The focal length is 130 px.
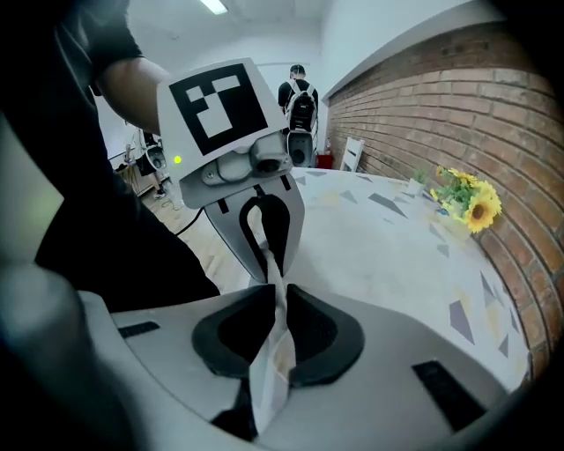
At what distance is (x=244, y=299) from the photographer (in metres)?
0.078

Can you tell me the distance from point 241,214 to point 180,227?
67.10 inches

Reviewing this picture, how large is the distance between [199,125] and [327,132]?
273.6cm

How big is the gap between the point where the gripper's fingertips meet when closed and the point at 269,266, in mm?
30

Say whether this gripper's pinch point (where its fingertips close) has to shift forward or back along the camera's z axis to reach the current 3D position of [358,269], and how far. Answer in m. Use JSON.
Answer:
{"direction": "forward", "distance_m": 0.061}

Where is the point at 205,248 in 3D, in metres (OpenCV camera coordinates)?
(-0.708, 0.241, 1.100)

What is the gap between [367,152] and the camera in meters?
0.888

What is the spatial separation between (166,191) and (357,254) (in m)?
3.109

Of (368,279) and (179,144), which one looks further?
(368,279)

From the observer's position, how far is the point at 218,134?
70mm

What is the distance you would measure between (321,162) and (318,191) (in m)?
1.896

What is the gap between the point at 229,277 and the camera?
0.903 m

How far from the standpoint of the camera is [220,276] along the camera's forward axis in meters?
0.903

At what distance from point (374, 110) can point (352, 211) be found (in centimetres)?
104.0

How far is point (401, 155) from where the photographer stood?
529 millimetres

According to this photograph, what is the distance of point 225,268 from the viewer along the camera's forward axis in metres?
0.957

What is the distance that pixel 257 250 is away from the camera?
0.129 metres

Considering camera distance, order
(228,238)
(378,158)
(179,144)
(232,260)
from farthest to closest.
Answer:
1. (232,260)
2. (378,158)
3. (228,238)
4. (179,144)

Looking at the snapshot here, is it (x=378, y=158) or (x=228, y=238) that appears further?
(x=378, y=158)

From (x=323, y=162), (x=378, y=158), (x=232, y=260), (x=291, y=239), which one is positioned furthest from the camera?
(x=323, y=162)

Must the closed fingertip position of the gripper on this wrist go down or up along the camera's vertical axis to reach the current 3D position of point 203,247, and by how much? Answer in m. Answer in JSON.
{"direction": "down", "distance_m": 0.176}

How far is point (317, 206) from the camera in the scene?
29.3 centimetres

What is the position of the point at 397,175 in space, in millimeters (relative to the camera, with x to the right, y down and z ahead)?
(622, -255, 575)

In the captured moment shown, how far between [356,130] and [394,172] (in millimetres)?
729

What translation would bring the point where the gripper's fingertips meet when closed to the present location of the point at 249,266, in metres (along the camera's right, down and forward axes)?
(-0.026, -0.010, 0.018)

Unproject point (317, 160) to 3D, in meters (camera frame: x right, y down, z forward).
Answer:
(0.541, -0.983, 1.982)

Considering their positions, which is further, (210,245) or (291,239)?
(210,245)
